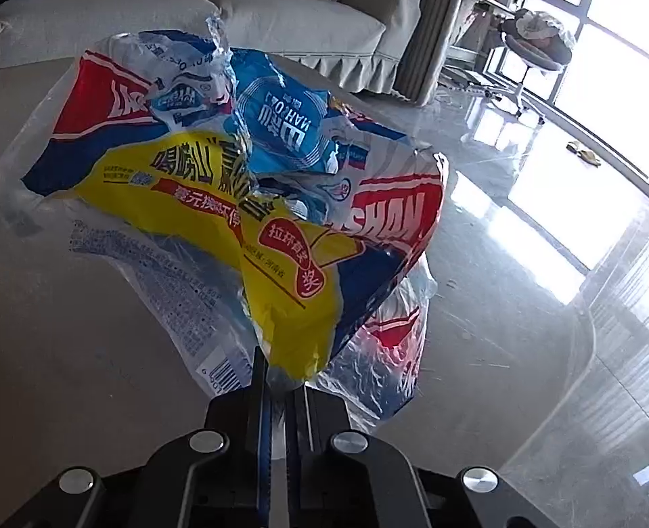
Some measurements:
camera depth of point (x=196, y=174) = 11.5 cm
farther from lens, point (x=379, y=377) or point (x=593, y=145) = point (x=593, y=145)
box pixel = not in the image
